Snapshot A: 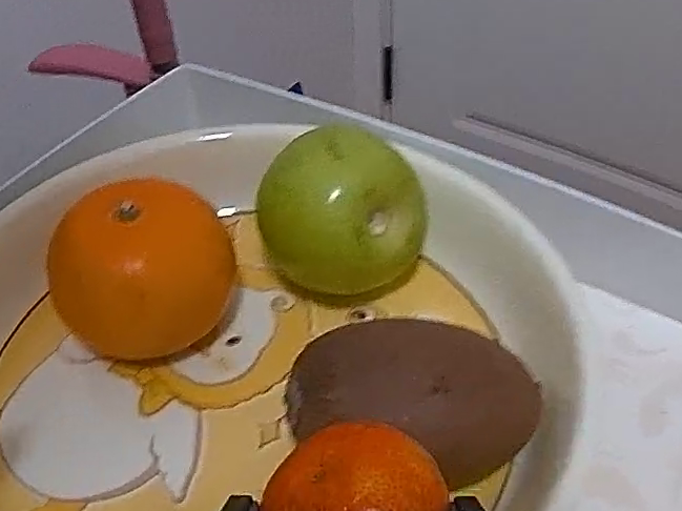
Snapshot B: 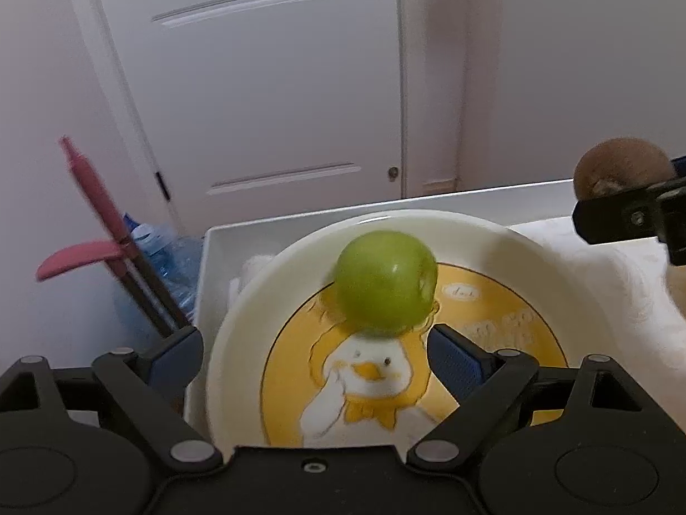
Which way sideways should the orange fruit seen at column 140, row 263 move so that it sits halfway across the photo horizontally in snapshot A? right
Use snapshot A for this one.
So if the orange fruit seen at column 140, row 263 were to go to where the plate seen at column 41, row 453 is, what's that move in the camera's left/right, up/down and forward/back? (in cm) left by 3.2 cm, down by 5.5 cm, forward by 0.3 cm
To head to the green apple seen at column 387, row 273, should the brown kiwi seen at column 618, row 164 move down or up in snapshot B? down
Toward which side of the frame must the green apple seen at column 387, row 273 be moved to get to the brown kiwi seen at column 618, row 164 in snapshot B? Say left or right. right
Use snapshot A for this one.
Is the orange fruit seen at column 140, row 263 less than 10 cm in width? yep
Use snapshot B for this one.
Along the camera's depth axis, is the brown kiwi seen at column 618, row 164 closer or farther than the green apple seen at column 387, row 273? closer
